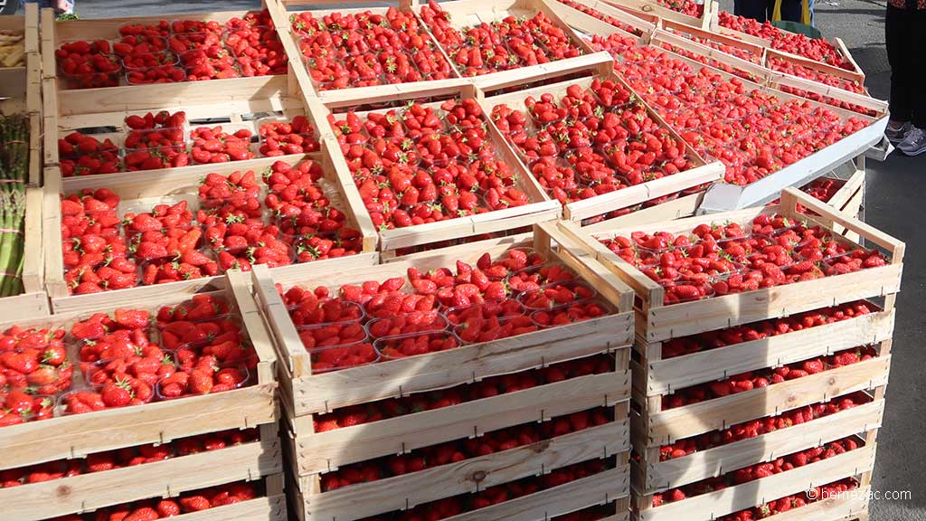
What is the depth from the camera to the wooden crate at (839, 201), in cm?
458.2
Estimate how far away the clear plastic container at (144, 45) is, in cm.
406.2
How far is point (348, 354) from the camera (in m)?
2.342
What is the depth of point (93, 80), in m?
3.791
